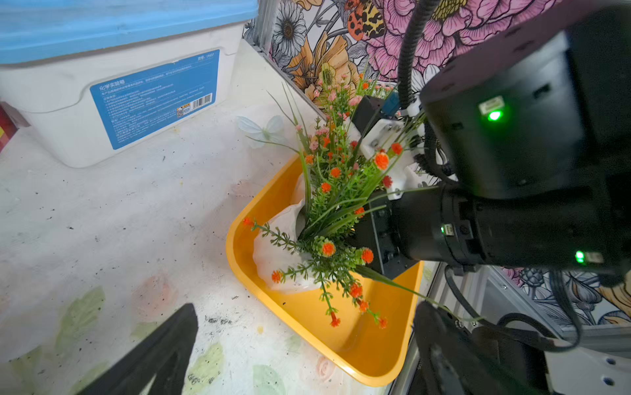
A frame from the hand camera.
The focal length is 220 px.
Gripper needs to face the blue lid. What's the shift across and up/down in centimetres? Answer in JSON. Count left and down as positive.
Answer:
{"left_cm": 18.9, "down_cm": -11.9}
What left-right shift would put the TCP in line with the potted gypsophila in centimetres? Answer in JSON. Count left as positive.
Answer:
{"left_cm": 0.1}
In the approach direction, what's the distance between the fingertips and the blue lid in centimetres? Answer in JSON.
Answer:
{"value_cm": 16.1}
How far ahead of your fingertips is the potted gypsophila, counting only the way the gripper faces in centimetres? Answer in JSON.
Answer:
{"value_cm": 8.7}
